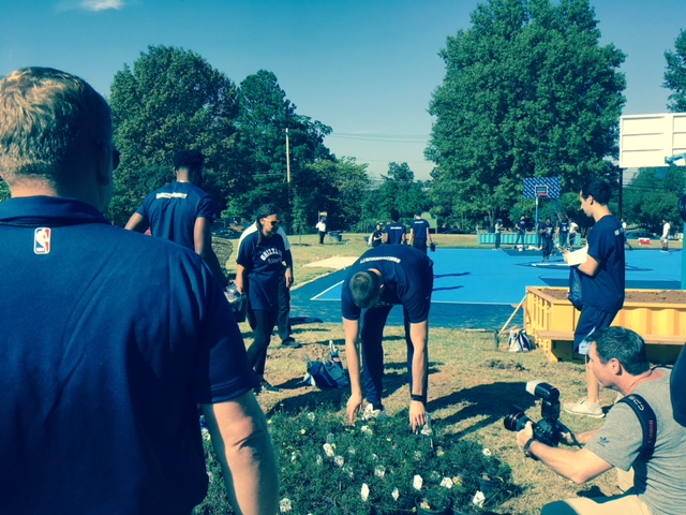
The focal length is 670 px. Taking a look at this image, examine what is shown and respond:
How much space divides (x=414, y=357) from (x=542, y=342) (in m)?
4.91

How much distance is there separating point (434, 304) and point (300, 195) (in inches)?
1787

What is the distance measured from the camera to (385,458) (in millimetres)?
4902

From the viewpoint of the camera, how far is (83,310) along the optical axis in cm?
141

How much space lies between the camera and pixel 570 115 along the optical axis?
51125mm

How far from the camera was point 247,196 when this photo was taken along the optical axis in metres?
60.6

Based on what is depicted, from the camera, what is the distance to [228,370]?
1.54 m

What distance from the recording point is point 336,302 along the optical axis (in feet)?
50.5

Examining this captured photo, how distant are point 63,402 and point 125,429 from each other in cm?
14

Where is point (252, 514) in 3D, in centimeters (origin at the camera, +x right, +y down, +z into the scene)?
(-22, 62, 162)

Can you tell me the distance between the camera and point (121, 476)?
1.46m

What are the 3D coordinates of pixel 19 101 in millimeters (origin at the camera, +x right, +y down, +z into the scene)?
(-717, -346, 1477)

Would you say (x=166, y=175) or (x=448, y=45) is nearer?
(x=166, y=175)

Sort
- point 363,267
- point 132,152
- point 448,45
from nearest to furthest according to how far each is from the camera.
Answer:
point 363,267, point 132,152, point 448,45

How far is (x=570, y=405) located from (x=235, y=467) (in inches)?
233

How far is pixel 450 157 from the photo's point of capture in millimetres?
54688

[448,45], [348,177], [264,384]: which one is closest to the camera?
[264,384]

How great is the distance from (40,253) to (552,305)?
28.8ft

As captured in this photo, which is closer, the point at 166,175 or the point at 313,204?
the point at 166,175

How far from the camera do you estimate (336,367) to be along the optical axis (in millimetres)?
7629

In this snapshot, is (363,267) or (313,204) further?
(313,204)

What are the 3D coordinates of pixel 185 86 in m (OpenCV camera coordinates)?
(-12.28, -13.37, 52.03)

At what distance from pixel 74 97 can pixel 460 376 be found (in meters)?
7.24
